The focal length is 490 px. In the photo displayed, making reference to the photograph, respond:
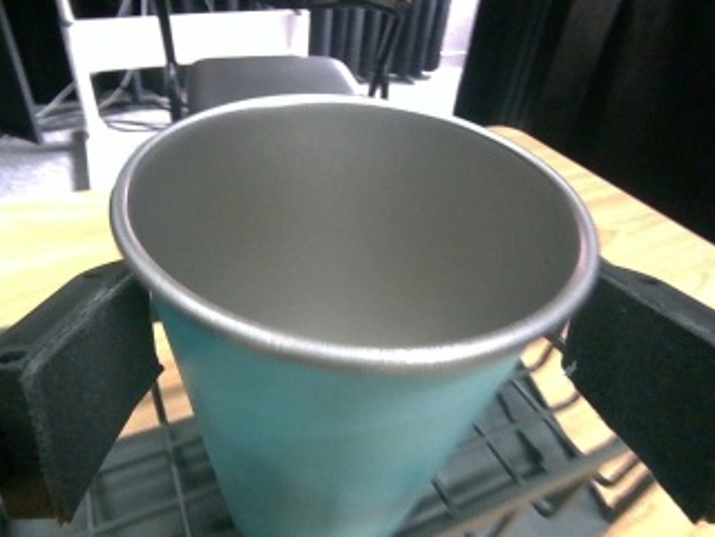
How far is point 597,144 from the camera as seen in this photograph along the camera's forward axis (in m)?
1.364

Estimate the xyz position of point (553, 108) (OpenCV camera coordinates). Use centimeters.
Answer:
(52.6, -43.4, 136.4)

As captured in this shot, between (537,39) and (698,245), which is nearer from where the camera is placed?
(698,245)

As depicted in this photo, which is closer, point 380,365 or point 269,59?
point 380,365

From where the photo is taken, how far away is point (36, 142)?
1.323m

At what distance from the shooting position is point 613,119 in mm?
1314

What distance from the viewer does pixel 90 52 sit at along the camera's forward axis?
1.366 metres

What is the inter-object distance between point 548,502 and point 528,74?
128.3cm

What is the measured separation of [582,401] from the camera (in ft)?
0.836

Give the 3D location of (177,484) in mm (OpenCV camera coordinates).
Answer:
(-70, 83, 181)

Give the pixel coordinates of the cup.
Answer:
(345, 325)

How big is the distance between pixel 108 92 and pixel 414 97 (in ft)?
4.031

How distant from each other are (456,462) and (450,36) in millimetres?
2472

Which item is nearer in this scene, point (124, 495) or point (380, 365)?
point (380, 365)

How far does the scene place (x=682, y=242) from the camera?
1.267 feet

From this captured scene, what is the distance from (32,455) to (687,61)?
1.411 metres

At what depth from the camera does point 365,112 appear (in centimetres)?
11.2

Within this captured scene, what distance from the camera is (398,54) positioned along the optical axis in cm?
211.9
